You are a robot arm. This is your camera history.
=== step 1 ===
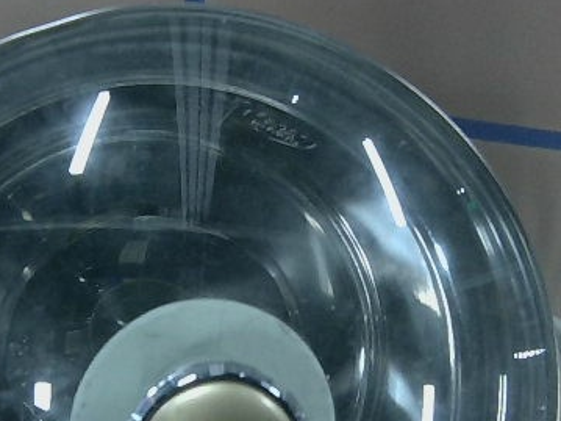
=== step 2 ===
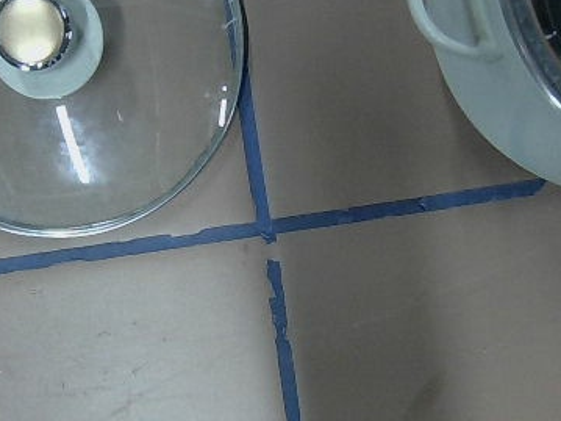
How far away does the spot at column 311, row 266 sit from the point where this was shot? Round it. 0.48 m
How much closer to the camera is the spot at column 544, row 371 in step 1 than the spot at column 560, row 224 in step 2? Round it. 0.25 m
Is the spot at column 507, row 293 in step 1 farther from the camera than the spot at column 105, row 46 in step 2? no
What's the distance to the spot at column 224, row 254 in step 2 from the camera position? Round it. 0.48 m
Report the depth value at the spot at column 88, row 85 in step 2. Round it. 0.47 m
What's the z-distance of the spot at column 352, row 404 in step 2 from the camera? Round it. 0.49 m
